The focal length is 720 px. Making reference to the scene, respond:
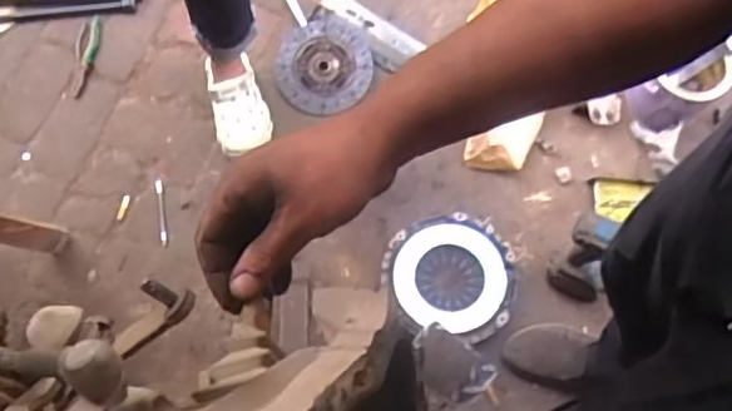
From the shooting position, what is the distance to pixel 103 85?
4.861 feet

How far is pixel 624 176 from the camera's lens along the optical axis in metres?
1.44

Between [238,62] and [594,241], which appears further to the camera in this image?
[238,62]

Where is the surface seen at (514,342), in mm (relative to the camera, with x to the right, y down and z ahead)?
(277, 256, 1338)

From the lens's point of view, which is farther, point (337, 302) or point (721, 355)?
point (721, 355)

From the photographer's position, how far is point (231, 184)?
446 millimetres

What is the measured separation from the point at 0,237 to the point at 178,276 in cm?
32.3

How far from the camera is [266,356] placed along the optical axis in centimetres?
43.1

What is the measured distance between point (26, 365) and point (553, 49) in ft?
1.08

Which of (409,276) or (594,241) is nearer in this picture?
(594,241)

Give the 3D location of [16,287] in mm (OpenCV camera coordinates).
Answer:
(-663, 156, 1361)

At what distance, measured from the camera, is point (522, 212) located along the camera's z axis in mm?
1443

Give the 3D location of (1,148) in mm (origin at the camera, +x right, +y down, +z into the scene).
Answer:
(-717, -112, 1412)

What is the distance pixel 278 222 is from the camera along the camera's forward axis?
0.44 metres

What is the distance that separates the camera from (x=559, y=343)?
1330 mm

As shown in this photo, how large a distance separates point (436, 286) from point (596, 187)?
0.38m

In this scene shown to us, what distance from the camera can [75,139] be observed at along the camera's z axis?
1448mm

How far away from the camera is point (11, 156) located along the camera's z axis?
1.41 m

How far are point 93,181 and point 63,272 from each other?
7.35 inches

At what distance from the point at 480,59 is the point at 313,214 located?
0.14 metres

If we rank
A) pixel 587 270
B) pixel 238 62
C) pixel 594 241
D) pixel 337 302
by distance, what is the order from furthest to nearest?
pixel 238 62, pixel 587 270, pixel 594 241, pixel 337 302

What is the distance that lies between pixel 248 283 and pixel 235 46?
98.9cm

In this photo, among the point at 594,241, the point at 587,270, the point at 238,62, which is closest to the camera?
the point at 594,241
